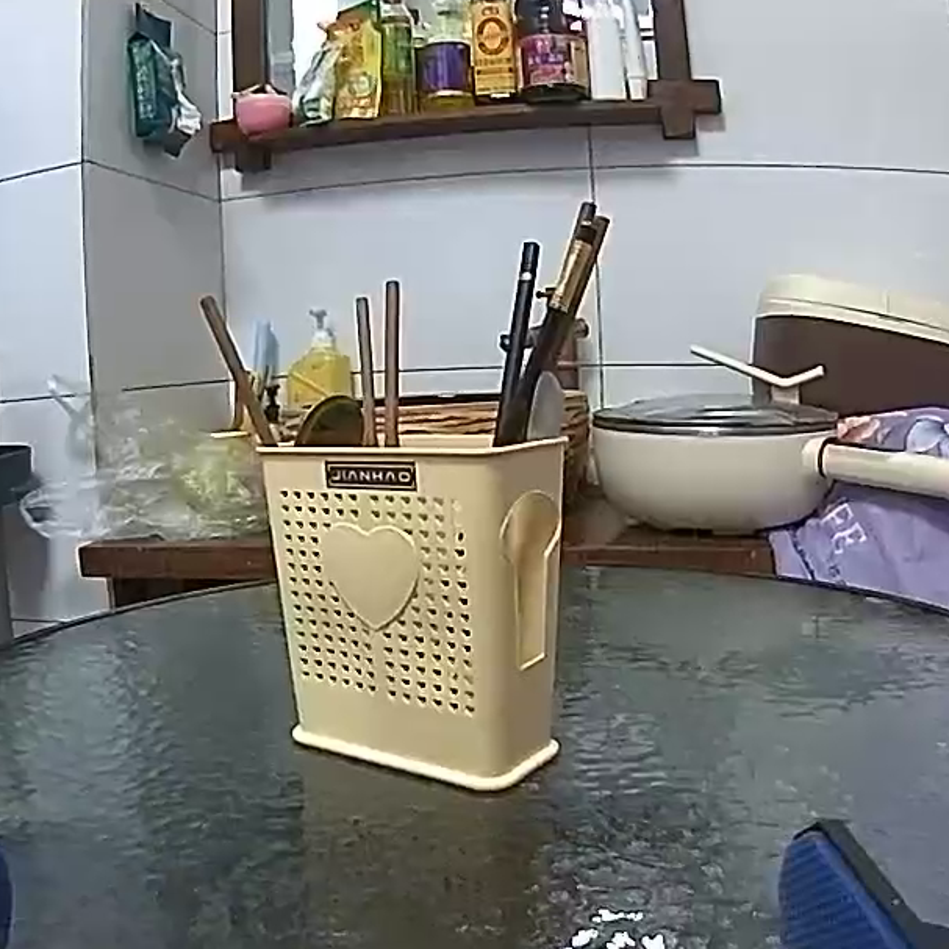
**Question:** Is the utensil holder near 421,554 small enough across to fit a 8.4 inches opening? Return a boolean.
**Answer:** True

